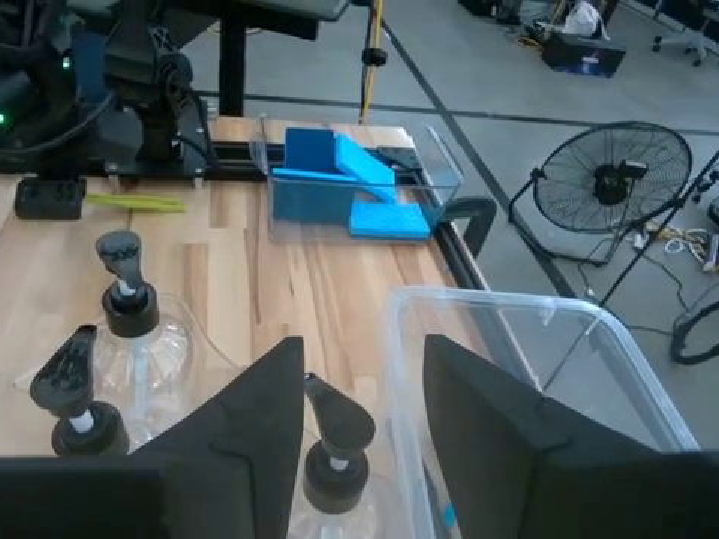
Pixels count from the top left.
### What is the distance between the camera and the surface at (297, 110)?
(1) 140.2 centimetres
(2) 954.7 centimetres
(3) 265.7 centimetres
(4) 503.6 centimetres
3

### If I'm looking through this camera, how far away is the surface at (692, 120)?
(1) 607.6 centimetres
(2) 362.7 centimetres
2

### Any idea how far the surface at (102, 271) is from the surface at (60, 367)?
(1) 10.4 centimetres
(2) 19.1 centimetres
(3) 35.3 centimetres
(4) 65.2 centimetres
3

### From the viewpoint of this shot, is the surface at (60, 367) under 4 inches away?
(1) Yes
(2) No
2

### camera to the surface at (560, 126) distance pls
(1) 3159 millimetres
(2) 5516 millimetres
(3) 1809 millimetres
1

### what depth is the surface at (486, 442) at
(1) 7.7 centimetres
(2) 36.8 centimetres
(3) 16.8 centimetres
1

